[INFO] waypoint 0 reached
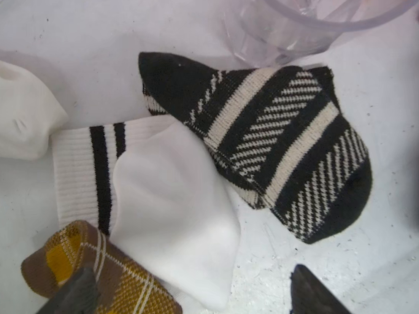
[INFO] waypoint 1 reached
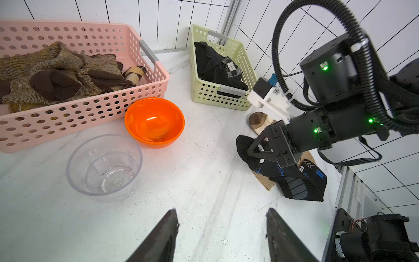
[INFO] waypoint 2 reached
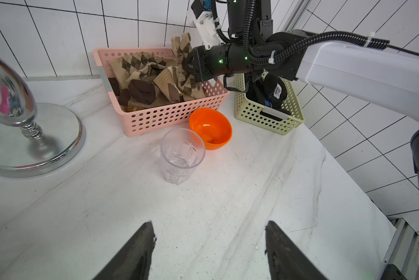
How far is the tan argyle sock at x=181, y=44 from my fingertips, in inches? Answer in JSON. {"answer_in": 15.7}
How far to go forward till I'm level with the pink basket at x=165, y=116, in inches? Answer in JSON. {"answer_in": 11.7}
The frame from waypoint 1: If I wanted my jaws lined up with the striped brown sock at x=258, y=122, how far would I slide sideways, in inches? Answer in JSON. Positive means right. {"right_in": 5.3}
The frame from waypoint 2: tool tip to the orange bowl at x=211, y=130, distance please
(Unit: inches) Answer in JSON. {"answer_in": 13.7}
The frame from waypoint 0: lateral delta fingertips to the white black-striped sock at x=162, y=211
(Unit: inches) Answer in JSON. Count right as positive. {"right_in": -0.4}
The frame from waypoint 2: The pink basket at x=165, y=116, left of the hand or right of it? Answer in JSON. {"answer": "left"}
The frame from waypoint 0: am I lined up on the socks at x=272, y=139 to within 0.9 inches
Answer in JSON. {"answer": false}
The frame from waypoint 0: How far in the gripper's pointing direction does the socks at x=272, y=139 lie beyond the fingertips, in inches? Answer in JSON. {"answer_in": 2.7}
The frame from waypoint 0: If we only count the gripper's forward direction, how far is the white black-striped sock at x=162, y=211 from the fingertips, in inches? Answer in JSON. {"answer_in": 1.7}
